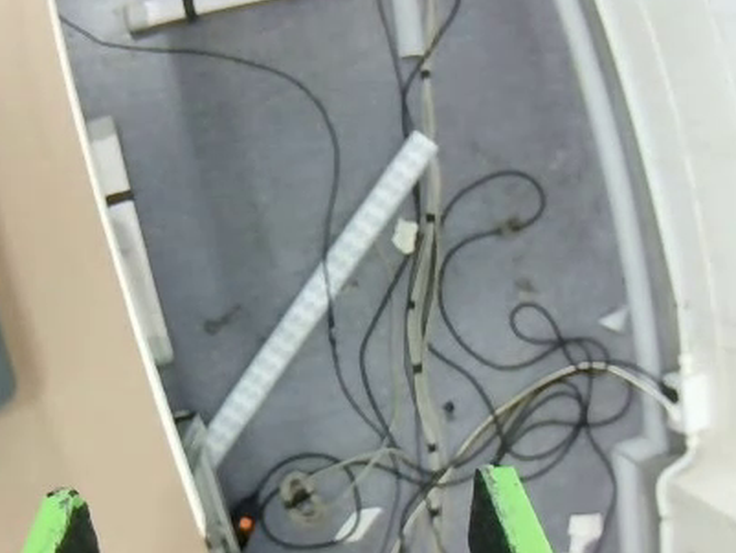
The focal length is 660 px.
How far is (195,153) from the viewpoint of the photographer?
1.336 metres

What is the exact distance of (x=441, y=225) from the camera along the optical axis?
1407 mm

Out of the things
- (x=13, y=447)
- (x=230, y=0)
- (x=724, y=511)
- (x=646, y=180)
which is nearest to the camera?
(x=13, y=447)

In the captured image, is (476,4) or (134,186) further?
(476,4)

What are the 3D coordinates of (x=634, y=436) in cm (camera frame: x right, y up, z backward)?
(64.0, -36.2, -147.9)

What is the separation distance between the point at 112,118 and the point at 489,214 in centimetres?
81.9

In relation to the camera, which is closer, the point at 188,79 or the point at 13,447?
the point at 13,447

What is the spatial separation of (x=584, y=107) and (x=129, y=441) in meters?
1.318

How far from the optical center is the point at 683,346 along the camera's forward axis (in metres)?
1.394

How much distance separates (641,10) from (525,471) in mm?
1029

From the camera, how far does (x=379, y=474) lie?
54.16 inches

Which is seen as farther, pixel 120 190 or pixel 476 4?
pixel 476 4

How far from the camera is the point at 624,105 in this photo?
1.419 metres

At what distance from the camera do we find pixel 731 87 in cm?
105.3

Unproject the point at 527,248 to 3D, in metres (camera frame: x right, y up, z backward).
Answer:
(0.348, 0.064, -1.436)

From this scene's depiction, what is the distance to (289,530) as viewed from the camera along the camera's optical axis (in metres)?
1.342

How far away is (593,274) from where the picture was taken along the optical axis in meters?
1.459

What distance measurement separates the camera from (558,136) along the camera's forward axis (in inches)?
57.15

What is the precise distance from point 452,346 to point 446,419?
0.516 ft

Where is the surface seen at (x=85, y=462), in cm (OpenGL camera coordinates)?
(-20.6, -13.3, -44.5)

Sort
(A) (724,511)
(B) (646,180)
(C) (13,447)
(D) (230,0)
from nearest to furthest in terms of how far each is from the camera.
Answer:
(C) (13,447), (A) (724,511), (D) (230,0), (B) (646,180)

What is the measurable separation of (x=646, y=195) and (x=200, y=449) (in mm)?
1095

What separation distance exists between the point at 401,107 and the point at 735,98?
681mm
